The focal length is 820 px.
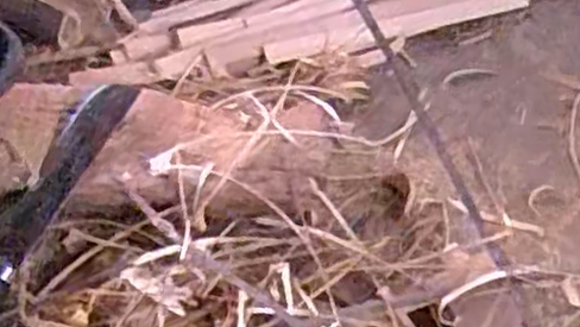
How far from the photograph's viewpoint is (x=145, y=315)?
652 mm

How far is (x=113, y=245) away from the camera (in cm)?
68.7

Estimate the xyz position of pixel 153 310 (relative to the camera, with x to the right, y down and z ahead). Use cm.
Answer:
(-10.8, 11.7, 65.3)

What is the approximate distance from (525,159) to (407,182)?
13.2 centimetres

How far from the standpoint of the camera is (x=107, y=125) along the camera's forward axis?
0.727m

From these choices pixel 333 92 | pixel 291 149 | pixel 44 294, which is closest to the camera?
pixel 44 294

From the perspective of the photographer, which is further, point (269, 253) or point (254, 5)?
point (254, 5)

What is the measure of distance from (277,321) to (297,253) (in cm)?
8.9

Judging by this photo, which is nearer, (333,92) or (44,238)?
(44,238)

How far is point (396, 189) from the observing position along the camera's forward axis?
792 mm

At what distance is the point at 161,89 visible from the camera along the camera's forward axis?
2.626 feet

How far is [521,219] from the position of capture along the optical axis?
79.0 cm

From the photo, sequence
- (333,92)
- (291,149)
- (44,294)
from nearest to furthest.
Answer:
(44,294)
(291,149)
(333,92)

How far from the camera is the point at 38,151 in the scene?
71.1cm

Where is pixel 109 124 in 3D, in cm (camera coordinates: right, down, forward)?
(-16.1, -3.5, 72.8)

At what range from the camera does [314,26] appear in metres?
0.874

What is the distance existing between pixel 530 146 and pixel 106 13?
0.459 metres

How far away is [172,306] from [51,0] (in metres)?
0.367

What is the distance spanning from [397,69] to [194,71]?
212 millimetres

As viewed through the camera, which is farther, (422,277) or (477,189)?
(477,189)

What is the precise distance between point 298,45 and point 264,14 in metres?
0.063

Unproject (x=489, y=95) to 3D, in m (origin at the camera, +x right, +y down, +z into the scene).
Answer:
(0.205, -0.071, 0.883)

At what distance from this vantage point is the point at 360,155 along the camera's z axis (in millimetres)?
807
